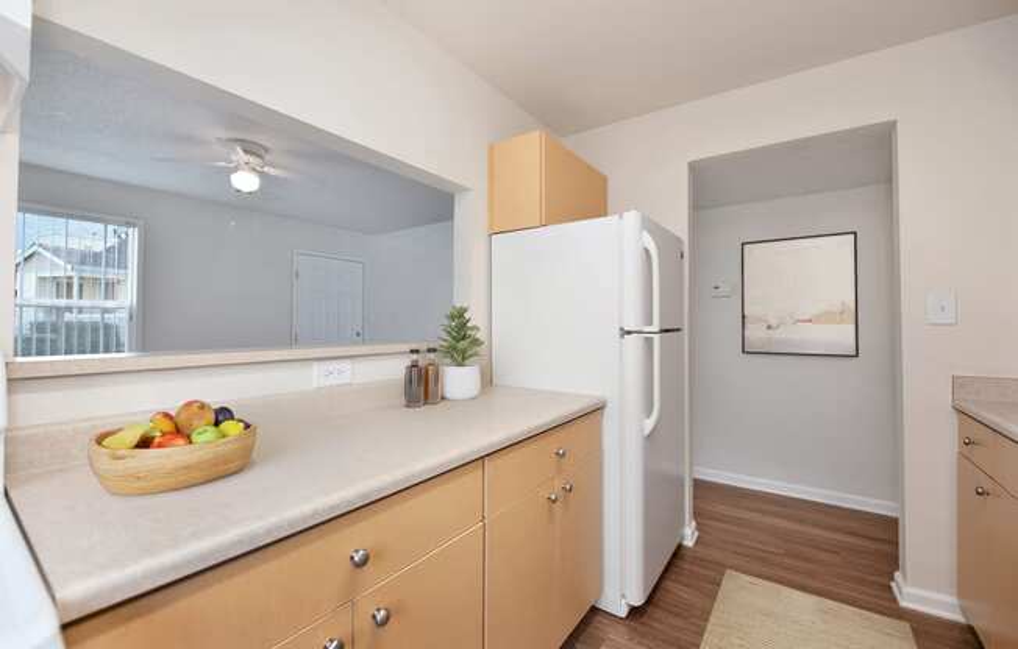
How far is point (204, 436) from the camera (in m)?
0.856
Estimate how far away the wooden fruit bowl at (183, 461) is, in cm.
77.0
